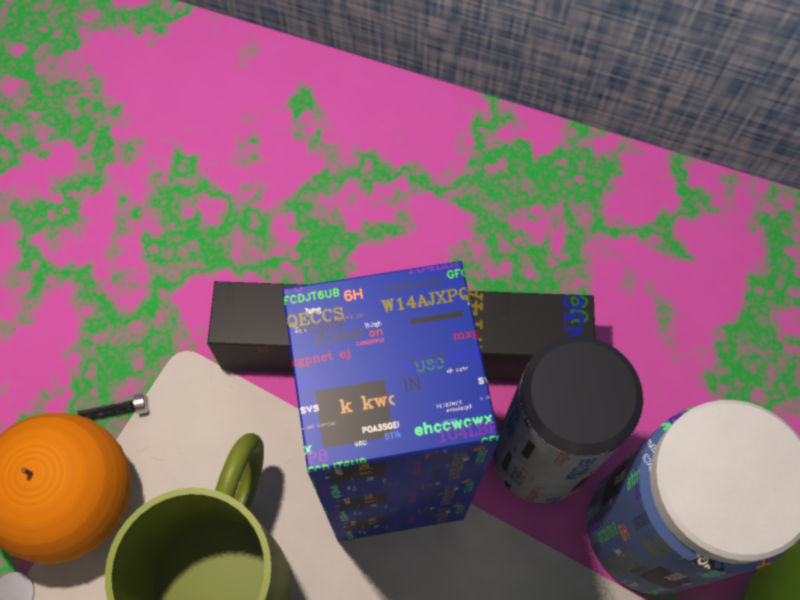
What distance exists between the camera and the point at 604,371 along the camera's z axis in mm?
424

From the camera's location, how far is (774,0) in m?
0.62

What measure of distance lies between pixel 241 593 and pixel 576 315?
0.23m

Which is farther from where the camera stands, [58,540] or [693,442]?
[58,540]

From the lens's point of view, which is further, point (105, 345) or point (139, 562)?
point (105, 345)

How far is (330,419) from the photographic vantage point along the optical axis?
1.152 ft

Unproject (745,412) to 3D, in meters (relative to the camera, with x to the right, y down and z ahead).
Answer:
(0.142, 0.046, 0.405)

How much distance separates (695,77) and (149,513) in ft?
1.63

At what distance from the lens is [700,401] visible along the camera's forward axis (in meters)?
0.56

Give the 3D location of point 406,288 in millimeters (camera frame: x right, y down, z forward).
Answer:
(2, -4, 369)

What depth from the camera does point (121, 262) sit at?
586mm

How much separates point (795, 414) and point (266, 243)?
32.1 cm

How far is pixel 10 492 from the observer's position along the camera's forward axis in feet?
1.54

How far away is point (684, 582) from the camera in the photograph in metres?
0.45

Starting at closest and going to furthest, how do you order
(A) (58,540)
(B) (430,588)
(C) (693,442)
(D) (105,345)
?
(C) (693,442) < (A) (58,540) < (B) (430,588) < (D) (105,345)

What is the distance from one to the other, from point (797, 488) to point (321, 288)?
20.6cm

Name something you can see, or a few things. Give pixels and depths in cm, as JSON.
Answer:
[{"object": "jar", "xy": [700, 499], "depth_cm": 39.2}, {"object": "can", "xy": [566, 418], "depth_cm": 41.7}]

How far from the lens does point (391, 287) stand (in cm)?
36.9
